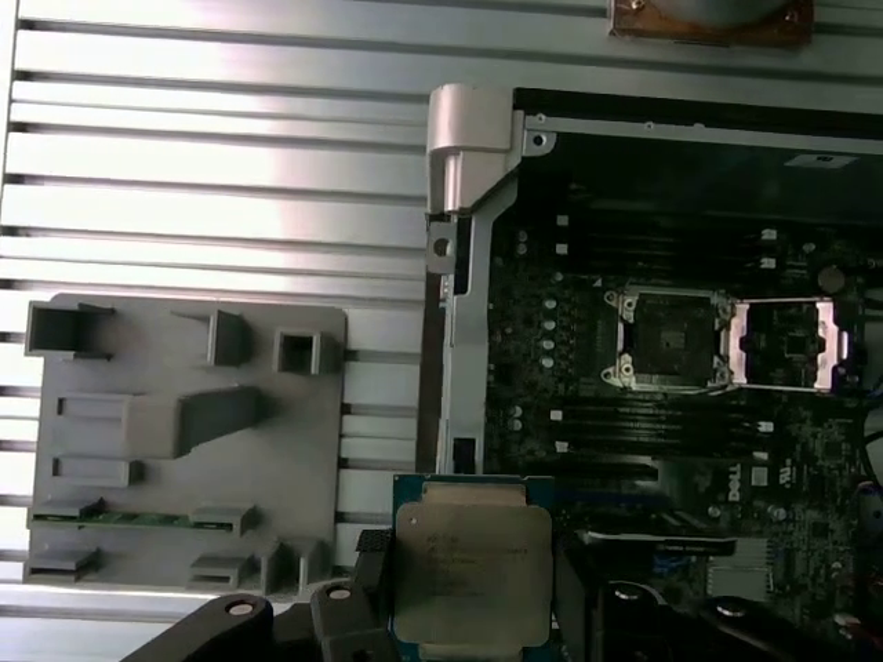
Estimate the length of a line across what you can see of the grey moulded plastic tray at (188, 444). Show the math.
Physical span: about 21.6 cm
Edge pixels: (39, 438), (337, 453)
Apparent span = sqrt((337 - 39)^2 + (453 - 438)^2) = 298 px
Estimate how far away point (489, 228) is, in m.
0.258
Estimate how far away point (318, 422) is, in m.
0.400
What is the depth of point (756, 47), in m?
0.428
